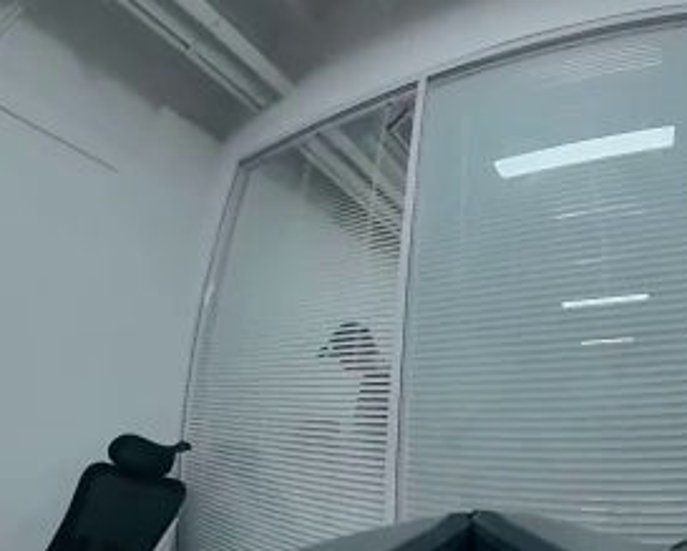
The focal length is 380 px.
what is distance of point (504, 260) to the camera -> 36.1 in.
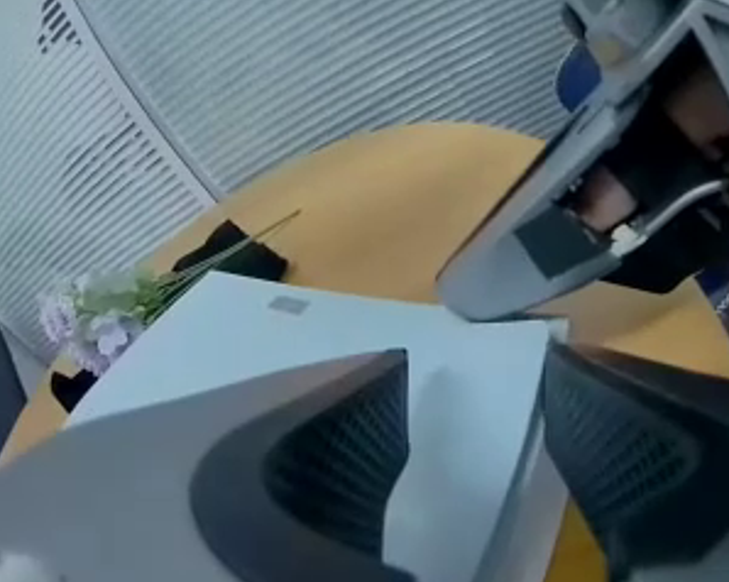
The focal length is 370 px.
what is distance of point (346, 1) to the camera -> 20.9 in.
